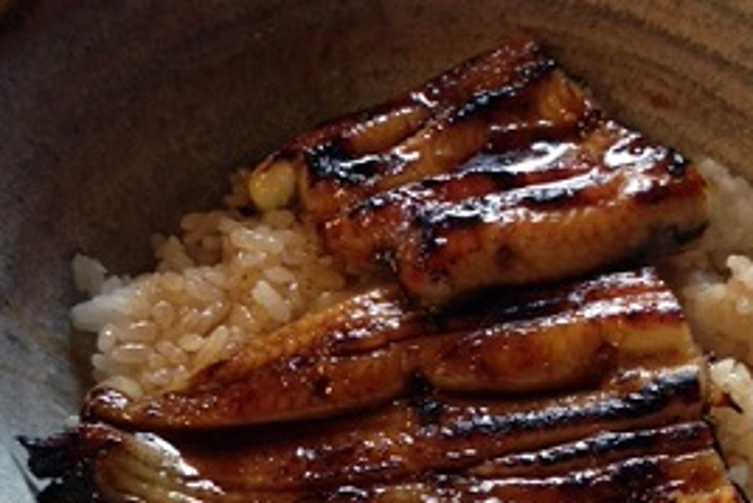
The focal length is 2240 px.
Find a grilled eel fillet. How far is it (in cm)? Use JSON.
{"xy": [428, 456], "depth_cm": 38.8}
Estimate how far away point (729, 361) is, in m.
0.413
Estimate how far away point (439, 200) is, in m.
0.418
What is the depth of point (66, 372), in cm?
41.4
